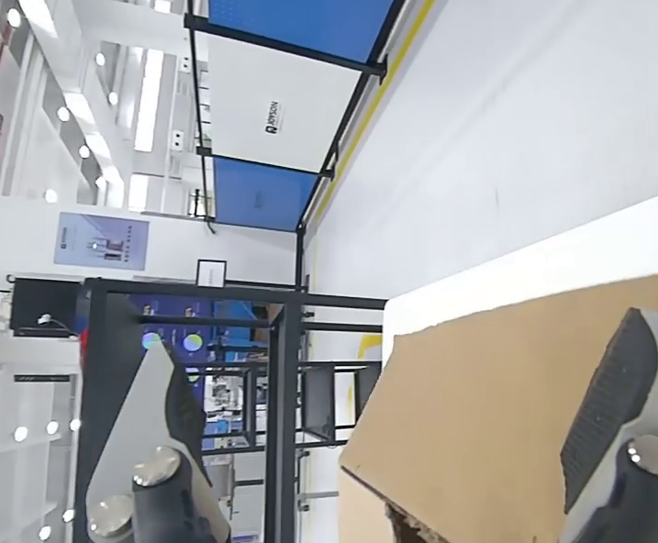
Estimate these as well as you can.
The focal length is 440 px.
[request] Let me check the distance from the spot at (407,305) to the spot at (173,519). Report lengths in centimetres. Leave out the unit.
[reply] 62.4
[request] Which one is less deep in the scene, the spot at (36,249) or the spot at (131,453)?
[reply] spot at (131,453)
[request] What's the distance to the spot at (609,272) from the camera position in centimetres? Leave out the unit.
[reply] 28.2
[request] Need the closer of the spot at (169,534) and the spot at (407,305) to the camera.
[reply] spot at (169,534)
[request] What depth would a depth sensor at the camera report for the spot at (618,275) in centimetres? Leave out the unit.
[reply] 27.3
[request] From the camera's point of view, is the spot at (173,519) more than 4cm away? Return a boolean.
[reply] true
